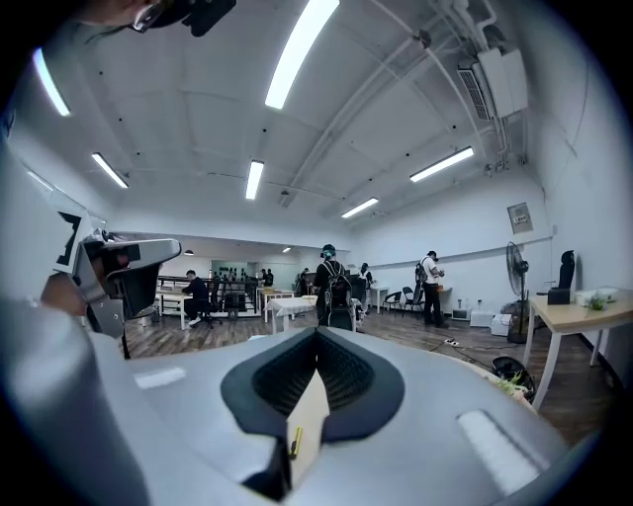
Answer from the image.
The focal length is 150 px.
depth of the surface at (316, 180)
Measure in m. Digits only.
3.579

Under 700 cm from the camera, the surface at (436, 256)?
yep

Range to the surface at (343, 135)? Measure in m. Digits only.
2.180

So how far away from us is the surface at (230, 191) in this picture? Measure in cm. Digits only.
394.1

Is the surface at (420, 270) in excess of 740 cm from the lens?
nope

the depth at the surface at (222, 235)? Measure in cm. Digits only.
372.2

